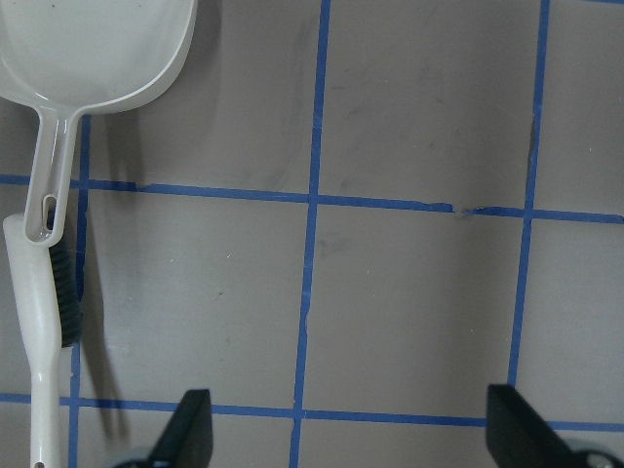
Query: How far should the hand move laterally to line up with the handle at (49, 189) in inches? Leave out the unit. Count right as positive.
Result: -9.9
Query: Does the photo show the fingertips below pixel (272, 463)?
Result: no
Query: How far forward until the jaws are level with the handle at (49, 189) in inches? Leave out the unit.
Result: 9.9
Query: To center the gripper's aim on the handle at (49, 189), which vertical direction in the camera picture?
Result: up
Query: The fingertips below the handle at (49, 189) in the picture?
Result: yes
